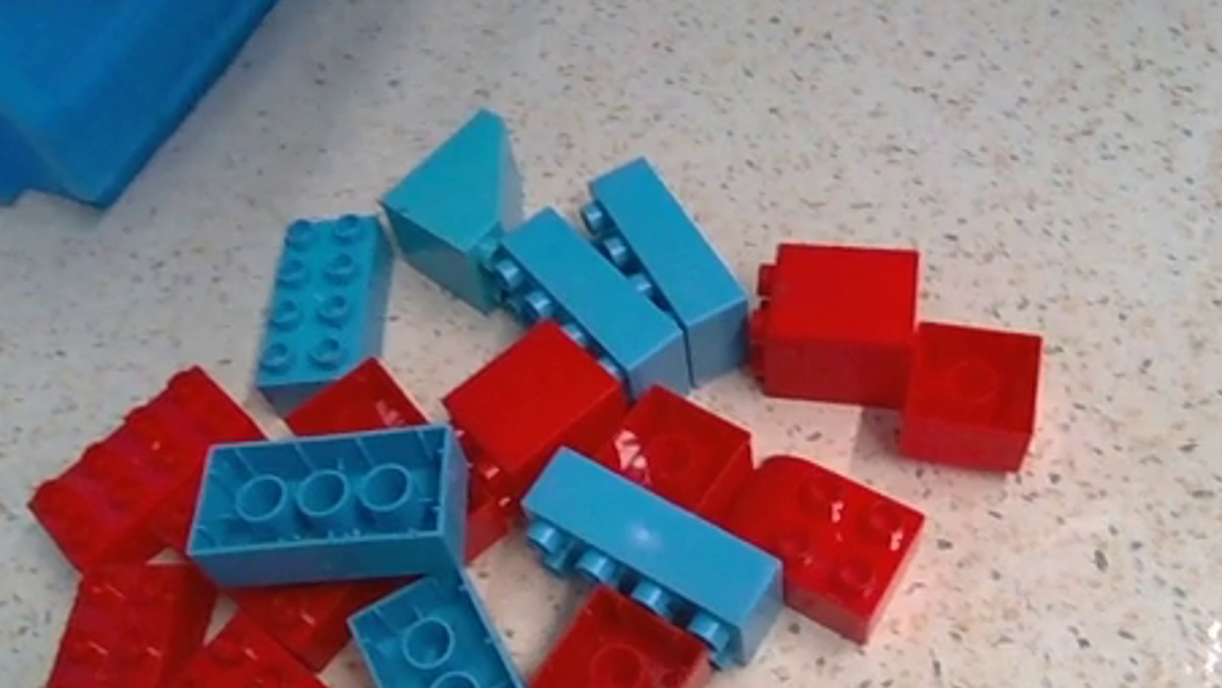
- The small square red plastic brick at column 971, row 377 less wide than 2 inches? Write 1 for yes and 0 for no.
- 1
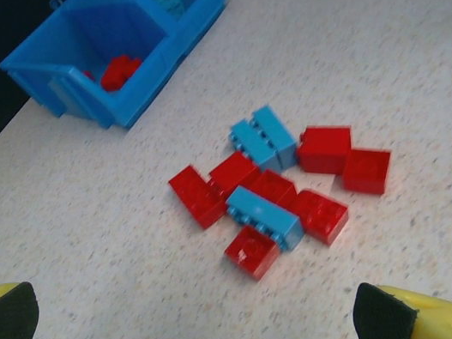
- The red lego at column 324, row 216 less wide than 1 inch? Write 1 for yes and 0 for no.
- 0
